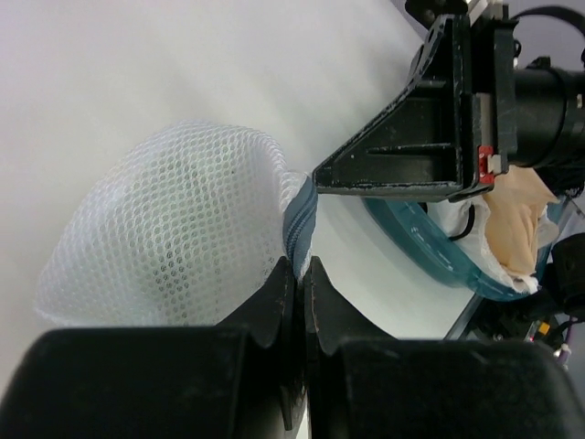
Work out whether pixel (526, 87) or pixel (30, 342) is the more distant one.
pixel (30, 342)

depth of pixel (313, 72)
49.3cm

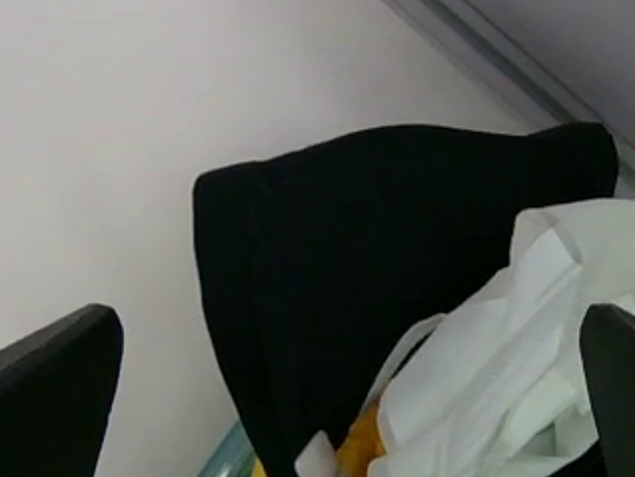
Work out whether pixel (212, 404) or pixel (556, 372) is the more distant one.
pixel (212, 404)

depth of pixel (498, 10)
43.1cm

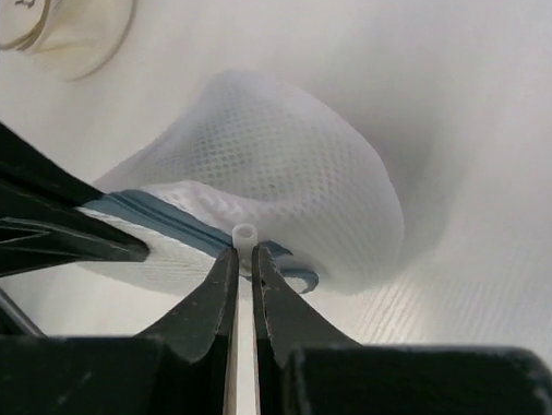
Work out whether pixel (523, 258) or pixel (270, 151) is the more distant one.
pixel (523, 258)

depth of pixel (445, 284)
27.5cm

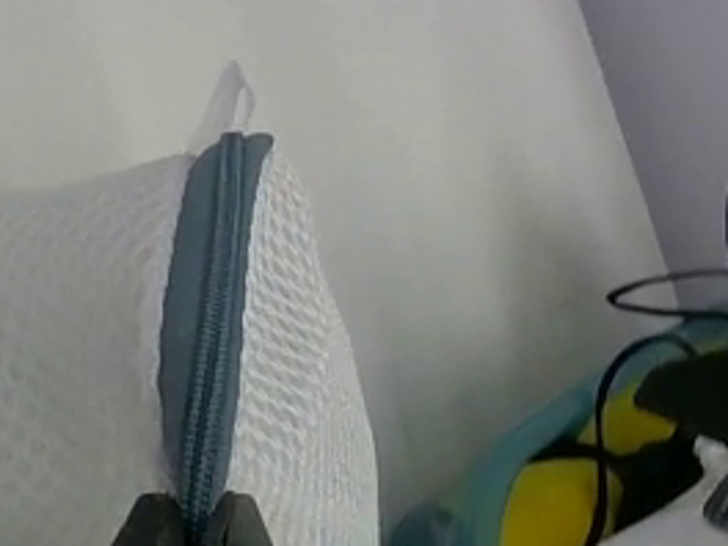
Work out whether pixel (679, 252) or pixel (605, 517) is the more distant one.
pixel (679, 252)

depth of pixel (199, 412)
14.1cm

